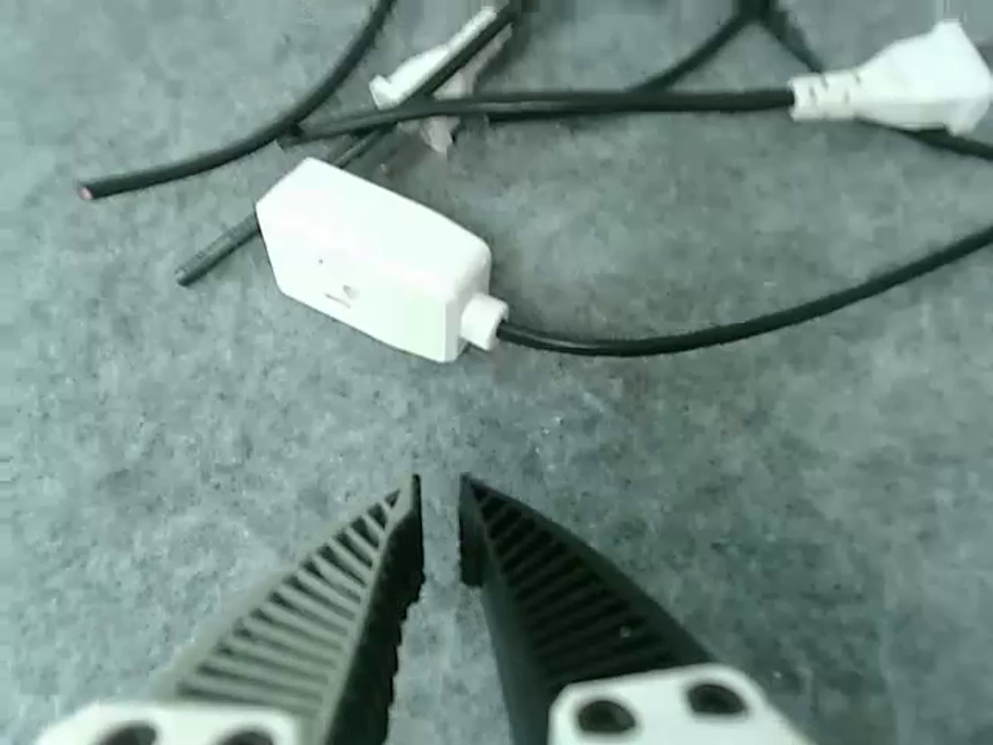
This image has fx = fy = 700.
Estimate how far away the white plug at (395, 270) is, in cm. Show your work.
Physical size ≈ 5.7 cm
Edge pixels: (258, 205), (501, 320)
Apparent size = sqrt((501 - 258)^2 + (320 - 205)^2) = 269 px
Distance = focal length * physical size / apparent size = 700 * 5.7 / 269 = 14.8 cm
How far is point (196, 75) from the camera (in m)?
0.21
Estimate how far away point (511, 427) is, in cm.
15.9
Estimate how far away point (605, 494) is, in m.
0.15
